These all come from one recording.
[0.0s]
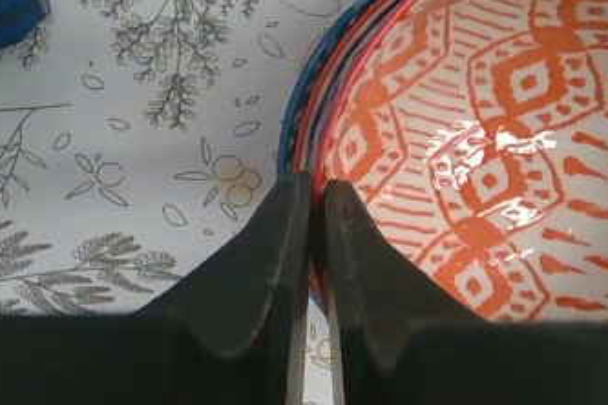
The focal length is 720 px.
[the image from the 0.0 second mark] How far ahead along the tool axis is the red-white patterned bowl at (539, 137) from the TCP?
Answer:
41 mm
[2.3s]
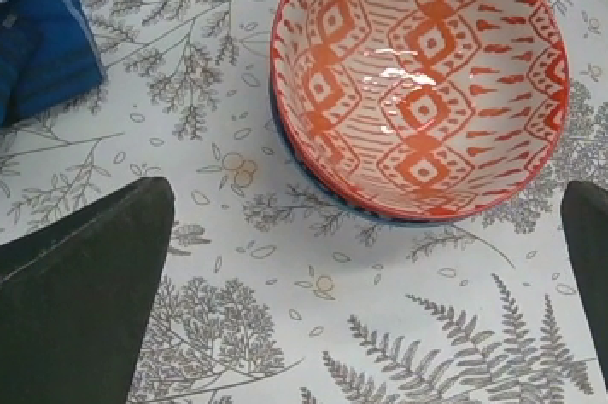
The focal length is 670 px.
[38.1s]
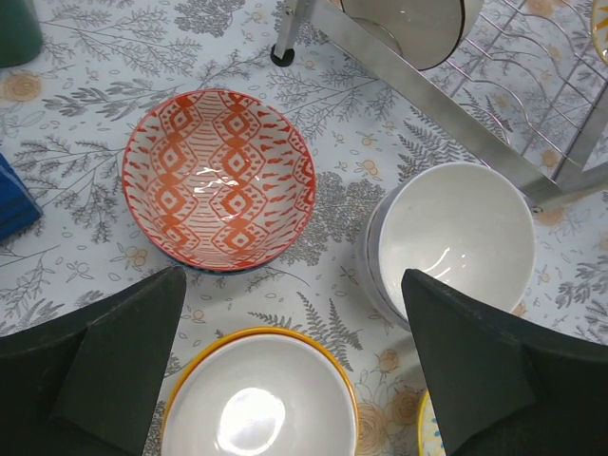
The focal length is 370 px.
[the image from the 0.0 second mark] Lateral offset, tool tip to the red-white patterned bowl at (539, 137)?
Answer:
Right by 62 mm
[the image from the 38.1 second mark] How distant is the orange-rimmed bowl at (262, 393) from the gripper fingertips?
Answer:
150 mm
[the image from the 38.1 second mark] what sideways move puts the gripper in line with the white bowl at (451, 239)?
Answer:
Right by 125 mm
